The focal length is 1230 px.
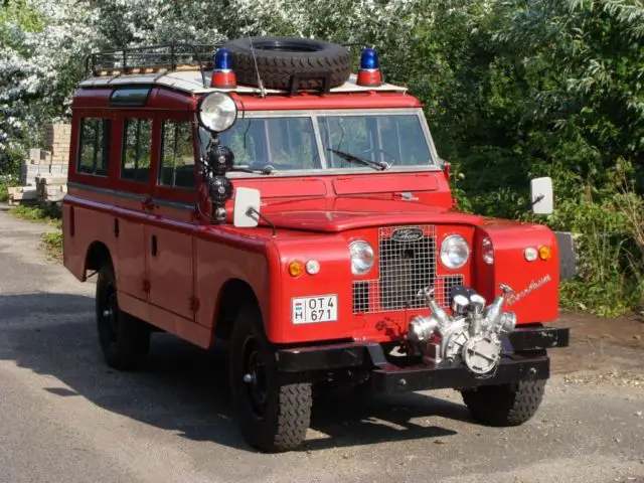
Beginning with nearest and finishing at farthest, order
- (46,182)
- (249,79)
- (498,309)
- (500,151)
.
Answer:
(498,309)
(249,79)
(500,151)
(46,182)

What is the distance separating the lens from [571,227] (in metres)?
12.0

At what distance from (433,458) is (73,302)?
6856 millimetres

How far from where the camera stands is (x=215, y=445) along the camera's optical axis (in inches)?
289

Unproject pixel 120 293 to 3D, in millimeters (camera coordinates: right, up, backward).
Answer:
(-1538, -395, -9367)

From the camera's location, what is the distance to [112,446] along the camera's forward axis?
7.32m

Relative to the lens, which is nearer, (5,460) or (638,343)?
(5,460)

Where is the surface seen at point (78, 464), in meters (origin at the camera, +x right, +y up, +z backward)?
(-1.37, -1.26, -6.93)

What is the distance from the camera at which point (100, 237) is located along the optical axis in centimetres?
977

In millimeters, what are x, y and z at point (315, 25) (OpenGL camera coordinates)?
(-96, 3158, -17984)

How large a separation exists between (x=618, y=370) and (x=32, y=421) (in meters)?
4.27

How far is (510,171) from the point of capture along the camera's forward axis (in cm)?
1436

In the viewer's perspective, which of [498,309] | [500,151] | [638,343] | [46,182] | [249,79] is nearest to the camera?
[498,309]

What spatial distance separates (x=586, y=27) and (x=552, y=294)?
20.4 feet

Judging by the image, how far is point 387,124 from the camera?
851 centimetres

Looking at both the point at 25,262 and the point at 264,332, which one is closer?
the point at 264,332

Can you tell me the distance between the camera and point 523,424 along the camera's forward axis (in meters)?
7.73

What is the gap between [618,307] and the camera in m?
11.1

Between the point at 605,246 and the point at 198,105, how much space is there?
5431mm

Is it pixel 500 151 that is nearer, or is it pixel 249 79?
pixel 249 79

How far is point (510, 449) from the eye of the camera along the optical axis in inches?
282

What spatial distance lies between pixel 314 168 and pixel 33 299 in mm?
5951

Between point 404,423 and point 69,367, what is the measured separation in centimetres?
312
